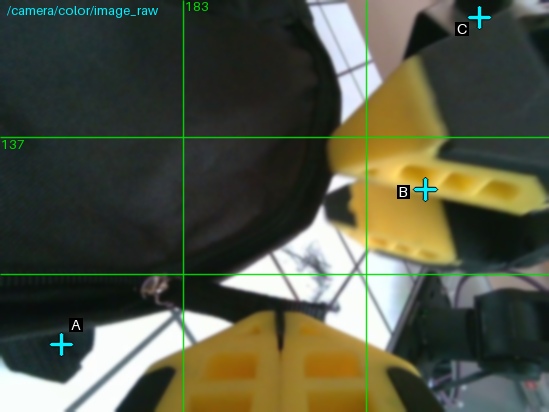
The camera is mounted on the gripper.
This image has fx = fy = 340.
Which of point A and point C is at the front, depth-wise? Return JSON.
{"answer": "point C"}
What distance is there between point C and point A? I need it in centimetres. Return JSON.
{"answer_cm": 25.4}
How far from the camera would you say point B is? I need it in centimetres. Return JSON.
{"answer_cm": 10.9}
